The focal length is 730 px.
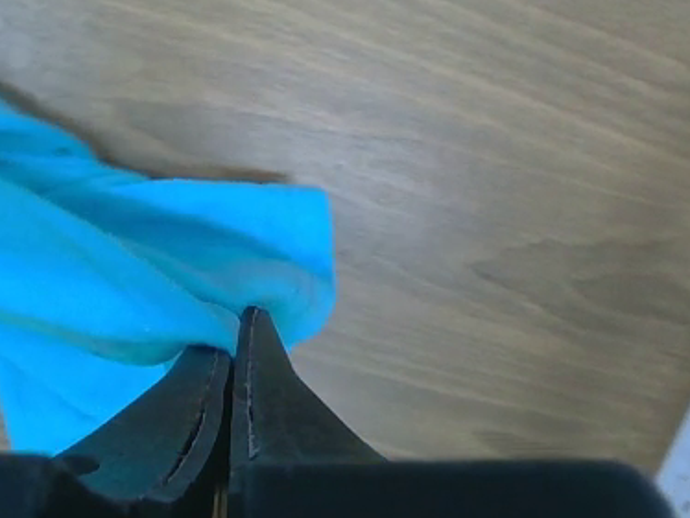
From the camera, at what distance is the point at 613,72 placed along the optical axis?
0.868 feet

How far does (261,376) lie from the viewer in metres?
0.10

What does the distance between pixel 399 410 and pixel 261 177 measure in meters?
0.10

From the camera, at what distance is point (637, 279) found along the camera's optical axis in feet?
0.93

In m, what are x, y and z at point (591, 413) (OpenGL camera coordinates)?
(0.093, -0.059, -0.291)

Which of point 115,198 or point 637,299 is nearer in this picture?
point 115,198

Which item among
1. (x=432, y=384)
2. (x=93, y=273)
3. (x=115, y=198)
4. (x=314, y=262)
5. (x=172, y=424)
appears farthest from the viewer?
(x=432, y=384)

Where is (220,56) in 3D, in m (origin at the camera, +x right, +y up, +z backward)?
(-0.040, 0.065, -0.228)

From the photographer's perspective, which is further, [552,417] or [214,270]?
[552,417]

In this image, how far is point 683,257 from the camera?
28.7cm

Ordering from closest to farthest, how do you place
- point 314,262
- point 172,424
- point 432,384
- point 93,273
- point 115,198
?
1. point 172,424
2. point 93,273
3. point 115,198
4. point 314,262
5. point 432,384

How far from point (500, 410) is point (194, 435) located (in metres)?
0.21

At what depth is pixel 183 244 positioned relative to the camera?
22.7 cm

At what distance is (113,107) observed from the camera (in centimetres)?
22.3

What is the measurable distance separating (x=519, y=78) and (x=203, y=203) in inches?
4.62

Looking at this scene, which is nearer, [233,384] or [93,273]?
[233,384]

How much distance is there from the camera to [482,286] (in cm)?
26.8

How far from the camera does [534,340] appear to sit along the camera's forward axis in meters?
0.28

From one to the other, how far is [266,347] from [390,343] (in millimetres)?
147

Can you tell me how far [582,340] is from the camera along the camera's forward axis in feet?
0.93

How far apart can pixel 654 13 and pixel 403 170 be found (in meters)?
0.10

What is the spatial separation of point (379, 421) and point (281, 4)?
0.15 metres

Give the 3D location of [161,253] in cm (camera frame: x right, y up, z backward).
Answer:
(-5.6, 0.2, -21.9)
